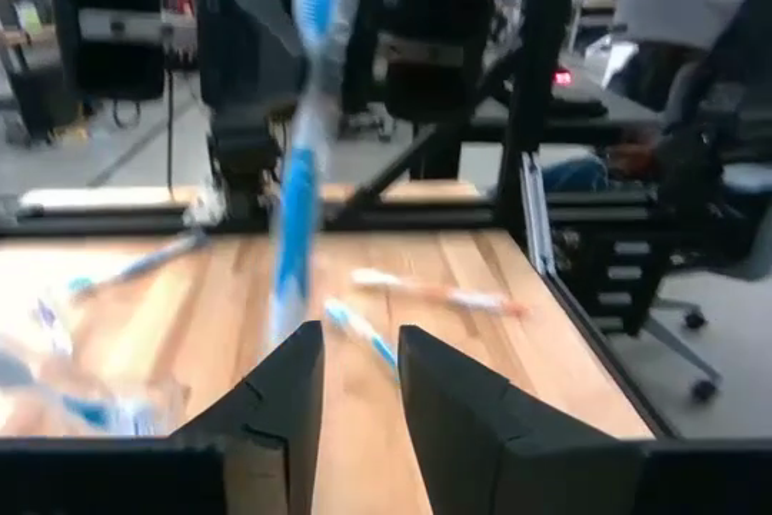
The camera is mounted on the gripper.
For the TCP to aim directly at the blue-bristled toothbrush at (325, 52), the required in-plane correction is 0.8cm to the left and 6.7cm up.
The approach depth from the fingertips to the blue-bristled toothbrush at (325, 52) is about 5.3cm.
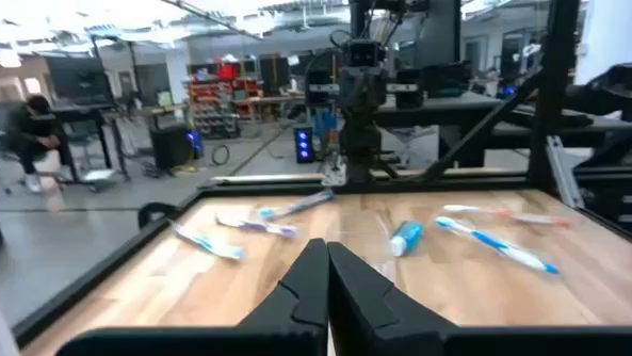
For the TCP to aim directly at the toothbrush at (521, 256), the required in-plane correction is 22.9cm to the right and 12.8cm down.
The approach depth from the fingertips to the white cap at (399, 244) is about 25.2cm.
